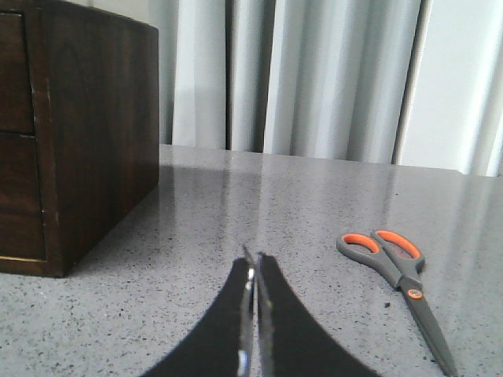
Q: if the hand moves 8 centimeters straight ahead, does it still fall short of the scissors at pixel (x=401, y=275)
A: Yes
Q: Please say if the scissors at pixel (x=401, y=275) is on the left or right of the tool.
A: right
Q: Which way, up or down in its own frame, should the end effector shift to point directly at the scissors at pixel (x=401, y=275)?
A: Down
